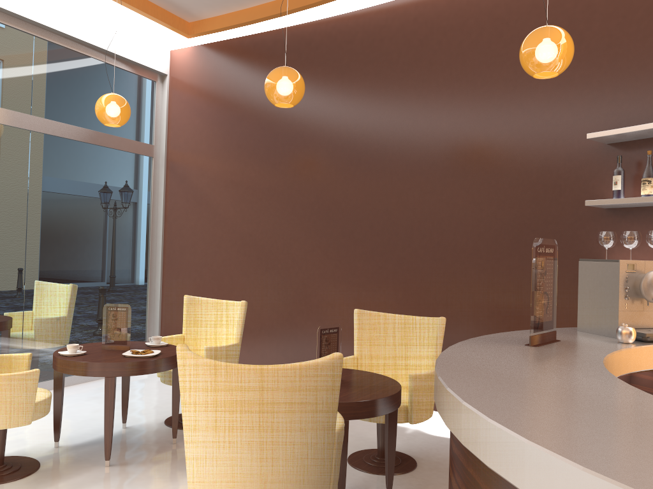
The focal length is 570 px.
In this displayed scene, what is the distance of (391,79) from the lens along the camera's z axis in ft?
17.2

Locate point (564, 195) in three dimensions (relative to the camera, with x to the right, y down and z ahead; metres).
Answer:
(1.74, -0.36, 4.12)

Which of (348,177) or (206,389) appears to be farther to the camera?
(348,177)

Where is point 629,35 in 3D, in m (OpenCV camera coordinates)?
(2.03, -1.40, 3.79)

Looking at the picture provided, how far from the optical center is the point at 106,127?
6084 mm

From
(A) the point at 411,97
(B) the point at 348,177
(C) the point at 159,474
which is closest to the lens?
(C) the point at 159,474

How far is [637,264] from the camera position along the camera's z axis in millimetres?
2459

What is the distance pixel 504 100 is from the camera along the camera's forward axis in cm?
451

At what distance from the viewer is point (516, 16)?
176 inches

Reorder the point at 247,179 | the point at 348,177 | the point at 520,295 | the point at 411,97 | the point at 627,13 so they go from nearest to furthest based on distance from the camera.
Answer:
the point at 627,13
the point at 520,295
the point at 411,97
the point at 348,177
the point at 247,179

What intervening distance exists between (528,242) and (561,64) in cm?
154

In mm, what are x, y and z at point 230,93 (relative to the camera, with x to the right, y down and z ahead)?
(-1071, -1683, 6309)

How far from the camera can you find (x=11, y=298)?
17.0ft

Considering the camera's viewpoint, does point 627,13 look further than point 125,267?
No

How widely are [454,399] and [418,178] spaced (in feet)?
12.6

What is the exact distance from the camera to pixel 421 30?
5.07 meters

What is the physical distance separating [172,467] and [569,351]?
2722 millimetres

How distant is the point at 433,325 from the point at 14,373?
2.67 metres

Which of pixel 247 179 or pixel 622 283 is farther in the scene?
pixel 247 179

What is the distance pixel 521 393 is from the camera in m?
1.39

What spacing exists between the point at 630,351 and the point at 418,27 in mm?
3759

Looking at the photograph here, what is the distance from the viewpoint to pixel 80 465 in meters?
3.68

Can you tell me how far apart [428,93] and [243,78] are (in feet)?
7.39
